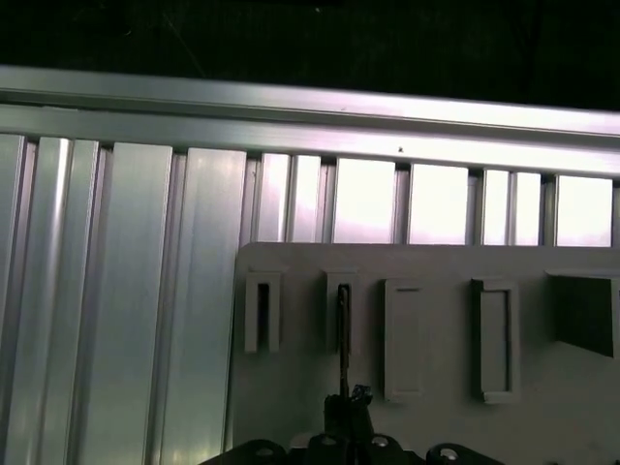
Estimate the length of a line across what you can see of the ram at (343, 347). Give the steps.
Physical size ~ 4.9 cm
Edges: (343, 284), (343, 396)
Size in the image = 396 - 284 = 112 px
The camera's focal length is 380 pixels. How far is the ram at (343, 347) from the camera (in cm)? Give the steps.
Depth = focal length * physical size / size in the image = 380 * 4.9 / 112 = 16.6 cm
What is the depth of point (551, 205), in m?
0.204
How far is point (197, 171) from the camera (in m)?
0.197
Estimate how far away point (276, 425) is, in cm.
19.0
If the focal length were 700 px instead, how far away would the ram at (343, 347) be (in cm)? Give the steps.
Depth = focal length * physical size / size in the image = 700 * 4.9 / 112 = 30.6 cm
